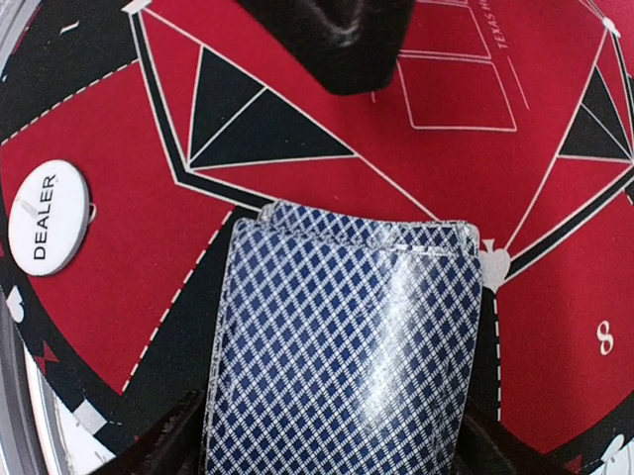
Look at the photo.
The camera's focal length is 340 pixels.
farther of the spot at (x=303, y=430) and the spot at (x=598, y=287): The spot at (x=598, y=287)
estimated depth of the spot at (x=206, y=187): 10.8 centimetres
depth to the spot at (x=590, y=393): 9.2 centimetres
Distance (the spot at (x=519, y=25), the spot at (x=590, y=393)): 17.3 centimetres
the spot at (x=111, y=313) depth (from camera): 9.9 centimetres
